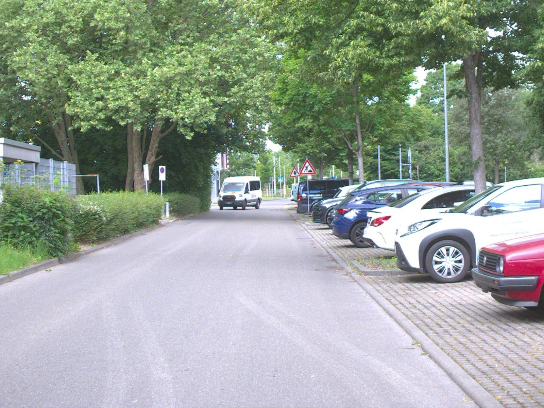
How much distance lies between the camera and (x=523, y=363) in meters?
9.96

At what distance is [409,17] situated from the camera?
19.4m

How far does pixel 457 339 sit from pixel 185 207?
45.5 m

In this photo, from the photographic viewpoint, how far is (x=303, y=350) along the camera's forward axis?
442 inches

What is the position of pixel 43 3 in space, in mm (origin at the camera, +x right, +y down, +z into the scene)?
(-10511, -9150, 53409)

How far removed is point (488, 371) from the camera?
31.2 ft

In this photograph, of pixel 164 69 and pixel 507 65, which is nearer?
pixel 507 65

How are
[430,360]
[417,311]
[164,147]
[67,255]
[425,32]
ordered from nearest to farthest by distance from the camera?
[430,360]
[417,311]
[425,32]
[67,255]
[164,147]

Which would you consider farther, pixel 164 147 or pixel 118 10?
pixel 164 147

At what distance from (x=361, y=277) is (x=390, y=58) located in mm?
4329

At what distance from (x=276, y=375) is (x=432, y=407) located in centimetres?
171

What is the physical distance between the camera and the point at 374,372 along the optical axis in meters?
9.77

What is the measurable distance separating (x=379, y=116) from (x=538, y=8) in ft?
86.1

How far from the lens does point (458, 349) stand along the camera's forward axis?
1094 centimetres

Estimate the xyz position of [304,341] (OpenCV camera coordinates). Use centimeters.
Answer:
(33, 138, 1178)

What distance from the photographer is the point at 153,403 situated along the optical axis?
840 centimetres

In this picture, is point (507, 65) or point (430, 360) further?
point (507, 65)

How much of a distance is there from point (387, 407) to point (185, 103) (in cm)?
4569

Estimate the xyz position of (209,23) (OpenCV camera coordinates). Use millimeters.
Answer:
(-2971, -8518, 55386)

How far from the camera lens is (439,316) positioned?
1363 centimetres

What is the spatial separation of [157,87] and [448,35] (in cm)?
3496

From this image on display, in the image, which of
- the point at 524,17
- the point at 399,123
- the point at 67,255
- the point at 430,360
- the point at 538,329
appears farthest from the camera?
the point at 399,123

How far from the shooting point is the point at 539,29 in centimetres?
2132
